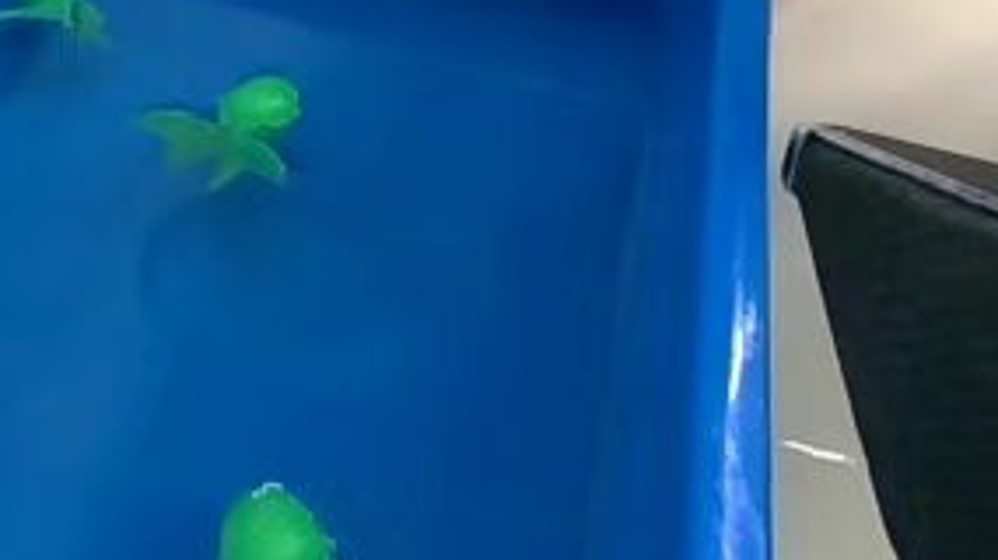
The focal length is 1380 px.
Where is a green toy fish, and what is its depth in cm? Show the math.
Pixel: (257, 110)
Edges: (168, 161), (295, 120)
Apparent size = sqrt((295 - 168)^2 + (161 - 120)^2) = 133 px
True size ≈ 2.9 cm
Distance from the camera = focal length * true size / apparent size = 1380 * 2.9 / 133 = 30.1 cm
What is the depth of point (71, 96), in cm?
31.1
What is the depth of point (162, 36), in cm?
33.4
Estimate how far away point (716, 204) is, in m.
0.204
